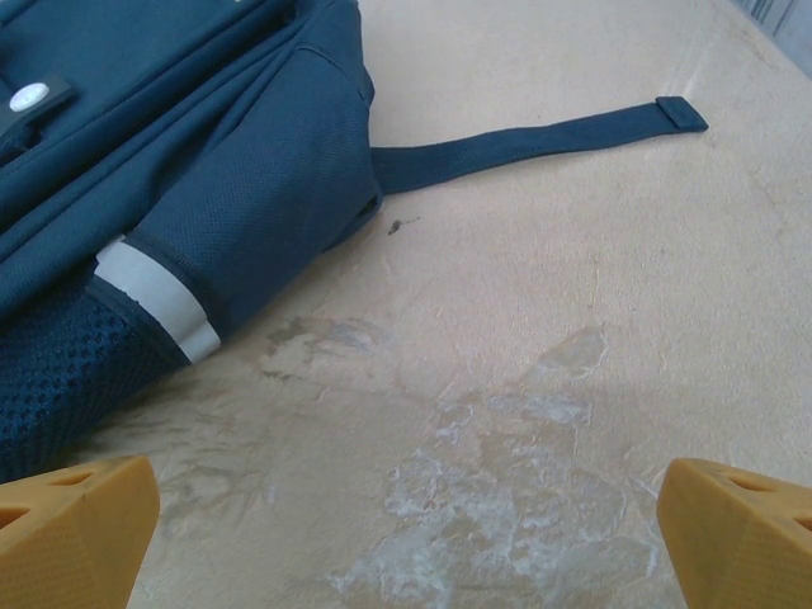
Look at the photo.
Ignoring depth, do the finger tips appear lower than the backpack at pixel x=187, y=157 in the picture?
Yes.
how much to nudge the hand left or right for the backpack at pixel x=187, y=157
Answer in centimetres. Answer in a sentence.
I'd say 7.2 cm to the left.
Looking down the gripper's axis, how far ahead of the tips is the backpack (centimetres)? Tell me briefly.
Close to 9.4 cm.
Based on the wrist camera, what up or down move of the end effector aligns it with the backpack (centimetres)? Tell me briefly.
Just 4.6 cm up.
